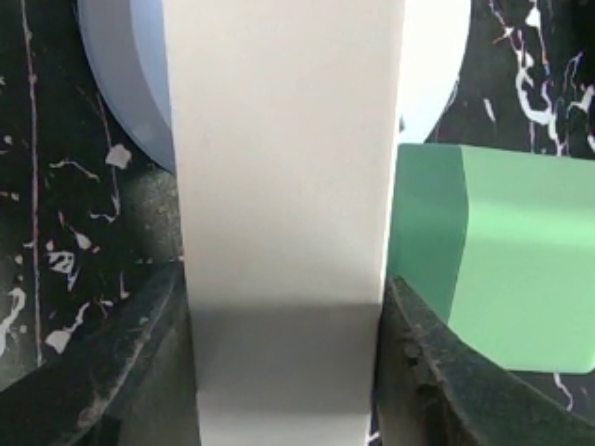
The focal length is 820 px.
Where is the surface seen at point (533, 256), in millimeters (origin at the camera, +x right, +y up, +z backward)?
(43, -6, -148)

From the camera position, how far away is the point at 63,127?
199 mm

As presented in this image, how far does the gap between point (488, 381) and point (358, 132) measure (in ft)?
0.12

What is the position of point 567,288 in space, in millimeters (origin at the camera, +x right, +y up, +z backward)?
(50, -12, -152)

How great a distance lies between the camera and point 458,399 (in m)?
0.08

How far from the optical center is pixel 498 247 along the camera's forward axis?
14.7cm

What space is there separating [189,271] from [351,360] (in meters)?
0.03

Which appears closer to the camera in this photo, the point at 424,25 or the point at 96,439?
the point at 96,439

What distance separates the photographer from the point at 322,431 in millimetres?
146

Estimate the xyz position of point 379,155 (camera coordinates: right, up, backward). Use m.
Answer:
(0.011, 0.009, -0.109)

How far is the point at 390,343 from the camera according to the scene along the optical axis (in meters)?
0.12

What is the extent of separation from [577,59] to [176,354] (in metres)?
0.25

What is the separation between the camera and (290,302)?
12.6 cm

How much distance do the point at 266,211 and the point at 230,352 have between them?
3.0 cm

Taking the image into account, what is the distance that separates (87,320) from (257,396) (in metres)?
0.09

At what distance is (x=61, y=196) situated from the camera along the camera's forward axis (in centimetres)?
20.2

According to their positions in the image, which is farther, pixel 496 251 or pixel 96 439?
pixel 496 251

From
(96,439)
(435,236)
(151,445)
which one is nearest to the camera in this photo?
(96,439)

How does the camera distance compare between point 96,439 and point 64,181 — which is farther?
point 64,181

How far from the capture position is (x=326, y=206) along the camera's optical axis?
114 mm

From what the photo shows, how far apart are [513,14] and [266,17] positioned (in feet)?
0.70

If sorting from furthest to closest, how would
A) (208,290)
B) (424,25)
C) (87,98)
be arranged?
(424,25) → (87,98) → (208,290)

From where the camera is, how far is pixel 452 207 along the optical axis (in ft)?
0.48
